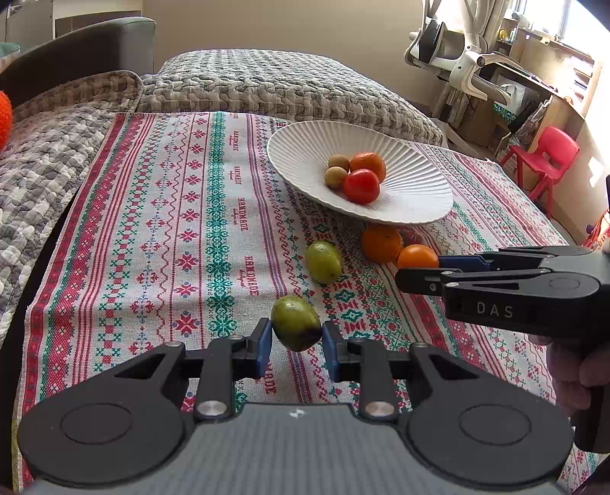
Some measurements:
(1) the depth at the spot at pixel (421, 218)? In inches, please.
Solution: About 9.7 inches from the camera.
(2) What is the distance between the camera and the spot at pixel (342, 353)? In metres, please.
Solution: 0.104 metres, roughly.
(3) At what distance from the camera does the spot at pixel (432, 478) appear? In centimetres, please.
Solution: Roughly 3.6 centimetres.
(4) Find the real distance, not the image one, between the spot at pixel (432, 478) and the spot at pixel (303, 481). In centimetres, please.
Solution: 2.4 centimetres
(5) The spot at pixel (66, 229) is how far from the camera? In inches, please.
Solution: I'd estimate 8.1 inches.
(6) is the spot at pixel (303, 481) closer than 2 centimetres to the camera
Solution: no
